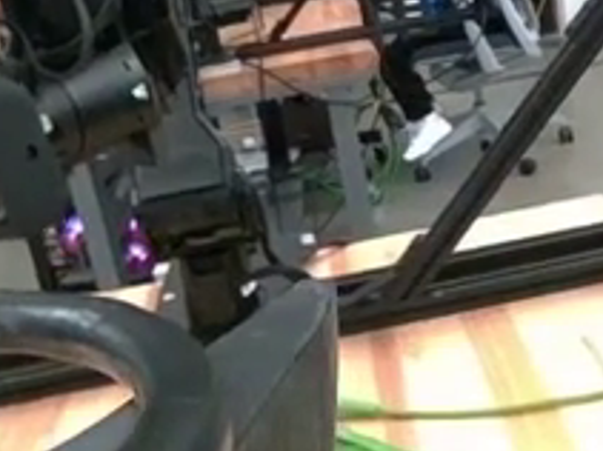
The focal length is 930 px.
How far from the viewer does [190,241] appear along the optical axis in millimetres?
705

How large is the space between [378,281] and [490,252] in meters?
0.10

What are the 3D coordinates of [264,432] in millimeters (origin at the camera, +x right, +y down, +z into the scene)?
(-3, 16, 74)

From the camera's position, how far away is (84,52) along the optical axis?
1.483ft

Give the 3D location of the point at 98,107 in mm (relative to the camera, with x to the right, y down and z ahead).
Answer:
(-95, -57, 452)

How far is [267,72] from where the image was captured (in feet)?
6.15

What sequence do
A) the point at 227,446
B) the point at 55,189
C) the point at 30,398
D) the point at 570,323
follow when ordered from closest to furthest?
1. the point at 227,446
2. the point at 55,189
3. the point at 570,323
4. the point at 30,398

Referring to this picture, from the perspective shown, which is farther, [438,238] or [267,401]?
[438,238]

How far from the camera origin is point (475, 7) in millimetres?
2031

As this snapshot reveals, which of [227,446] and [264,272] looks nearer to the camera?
[227,446]

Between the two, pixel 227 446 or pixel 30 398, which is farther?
pixel 30 398

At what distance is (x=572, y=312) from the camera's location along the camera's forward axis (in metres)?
0.69

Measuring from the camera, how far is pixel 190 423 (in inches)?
2.76

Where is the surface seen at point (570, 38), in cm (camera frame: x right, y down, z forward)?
(20.5, -14.2, 67.9)

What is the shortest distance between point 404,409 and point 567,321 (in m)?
0.15

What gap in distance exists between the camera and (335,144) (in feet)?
6.63

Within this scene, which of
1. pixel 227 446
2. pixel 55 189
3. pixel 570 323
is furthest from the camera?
pixel 570 323

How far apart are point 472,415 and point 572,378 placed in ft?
0.25

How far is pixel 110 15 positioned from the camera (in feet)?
1.50

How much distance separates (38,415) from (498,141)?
40.1 centimetres

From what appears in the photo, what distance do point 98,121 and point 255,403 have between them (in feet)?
1.29

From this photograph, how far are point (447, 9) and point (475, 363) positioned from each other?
1588 mm

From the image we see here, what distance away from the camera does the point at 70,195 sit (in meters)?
0.39
